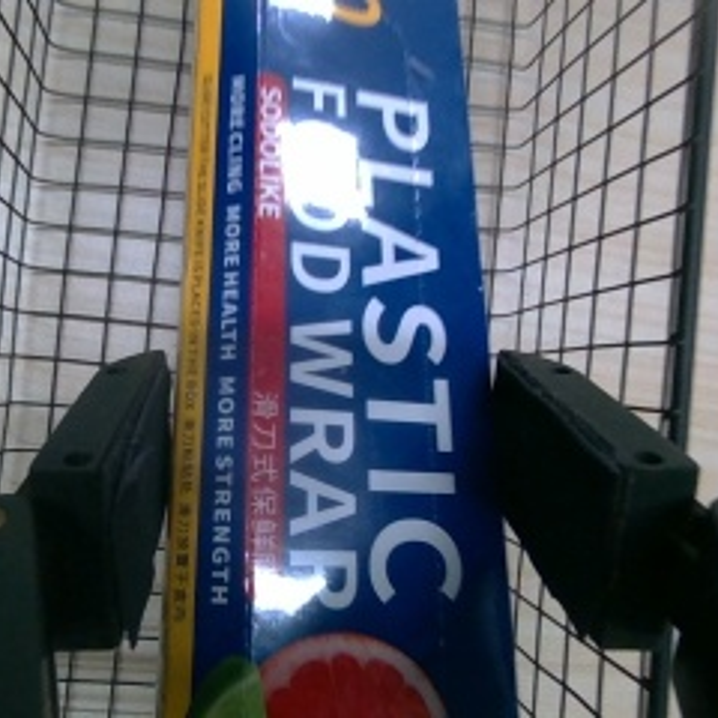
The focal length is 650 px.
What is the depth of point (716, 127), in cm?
21.0
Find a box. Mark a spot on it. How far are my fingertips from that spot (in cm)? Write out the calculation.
Where the fingertips would meet: pixel (321, 402), depth ~ 11.4 cm
Box: pixel (339, 584), depth ~ 7.7 cm
Forward = object depth - fingertip depth = 7.7 - 11.4 = -3.7 cm
Right of the fingertips ~ -0.1 cm
Down from the fingertips ~ 1.9 cm
Straight-line distance = sqrt(forward**2 + right**2 + down**2) = sqrt((-3.7)**2 + (-0.1)**2 + 1.9**2) = 4.2 cm
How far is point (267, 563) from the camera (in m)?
0.076
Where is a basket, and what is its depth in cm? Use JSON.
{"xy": [34, 246], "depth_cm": 18.9}
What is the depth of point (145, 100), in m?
0.193
